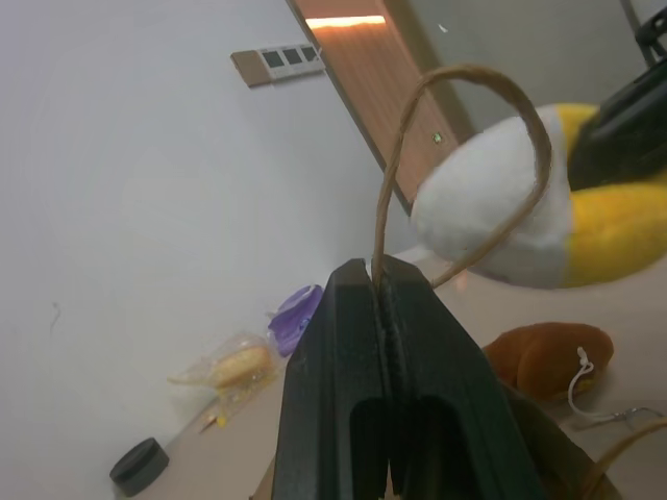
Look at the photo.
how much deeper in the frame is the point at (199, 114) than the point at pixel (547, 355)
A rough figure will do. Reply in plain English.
About 59 centimeters further away.
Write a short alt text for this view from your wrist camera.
A gripper with a loop of brown cord between its dark fingers, in front of a pale wall and assorted objects.
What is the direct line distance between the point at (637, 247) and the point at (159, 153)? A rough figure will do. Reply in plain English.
Approximately 82 centimeters.
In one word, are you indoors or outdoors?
Indoors
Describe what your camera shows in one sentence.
Dark gripper fingers hold a loop of brown cord in a tilted view of a room, with a white and yellow object at the right, a brown item with a white string below it, and a clear plastic package, a purple item and a black round object along a pale wall.
